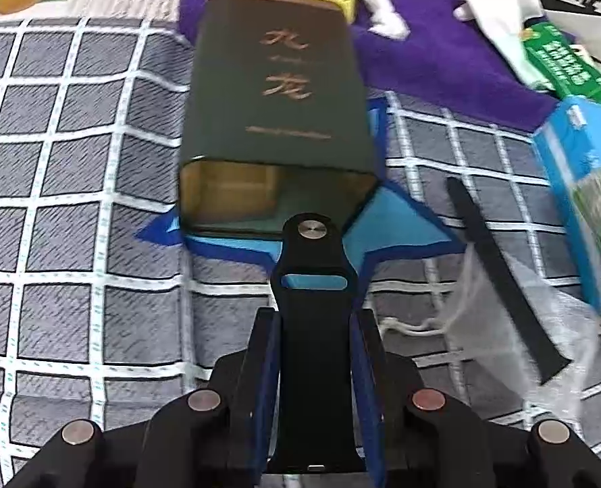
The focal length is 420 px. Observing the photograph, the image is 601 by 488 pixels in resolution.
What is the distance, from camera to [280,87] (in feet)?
0.527

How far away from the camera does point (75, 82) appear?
0.663ft

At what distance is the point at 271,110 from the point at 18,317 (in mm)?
142

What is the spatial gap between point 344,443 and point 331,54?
161 millimetres

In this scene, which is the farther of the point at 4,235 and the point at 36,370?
the point at 4,235

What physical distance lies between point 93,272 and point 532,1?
17.53 inches

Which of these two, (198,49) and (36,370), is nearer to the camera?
(36,370)

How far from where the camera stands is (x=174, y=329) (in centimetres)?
16.6

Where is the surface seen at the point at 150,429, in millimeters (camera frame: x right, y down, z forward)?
(-29, 36, 71)

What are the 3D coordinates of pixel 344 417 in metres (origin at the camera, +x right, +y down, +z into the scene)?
(0.012, 0.049, 0.110)

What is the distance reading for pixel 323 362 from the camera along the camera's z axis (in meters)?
0.117

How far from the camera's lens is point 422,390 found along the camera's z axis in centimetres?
8.3

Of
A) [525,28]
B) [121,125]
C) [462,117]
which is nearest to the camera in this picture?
[121,125]

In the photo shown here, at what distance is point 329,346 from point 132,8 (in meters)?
0.280

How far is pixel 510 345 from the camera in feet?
0.658

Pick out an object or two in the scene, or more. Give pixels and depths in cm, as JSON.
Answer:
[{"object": "dark green tin", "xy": [276, 104], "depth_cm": 15.6}, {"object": "flat black strap", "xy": [310, 354], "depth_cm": 11.8}]

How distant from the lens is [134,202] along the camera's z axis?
18.5 cm

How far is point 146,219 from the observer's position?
186 mm
